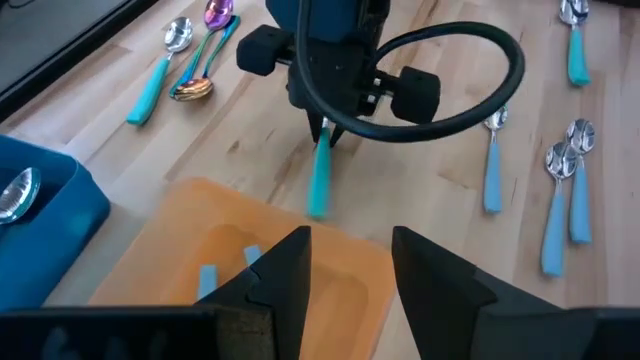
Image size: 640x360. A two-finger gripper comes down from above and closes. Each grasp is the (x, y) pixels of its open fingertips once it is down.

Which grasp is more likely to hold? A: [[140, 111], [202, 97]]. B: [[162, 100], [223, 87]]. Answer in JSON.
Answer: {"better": "B", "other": "finger_hits_object"}

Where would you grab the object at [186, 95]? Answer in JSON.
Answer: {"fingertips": [[192, 113], [194, 77]]}

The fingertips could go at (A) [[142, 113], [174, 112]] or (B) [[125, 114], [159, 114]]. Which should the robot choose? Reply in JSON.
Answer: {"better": "B", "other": "finger_hits_object"}

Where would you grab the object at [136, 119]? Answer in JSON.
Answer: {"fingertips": [[140, 90], [169, 92]]}

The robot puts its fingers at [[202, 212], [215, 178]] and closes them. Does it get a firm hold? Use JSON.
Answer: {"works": true}

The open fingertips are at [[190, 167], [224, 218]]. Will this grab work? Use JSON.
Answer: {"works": true}

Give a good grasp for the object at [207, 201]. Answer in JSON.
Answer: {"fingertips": [[204, 220], [218, 172]]}

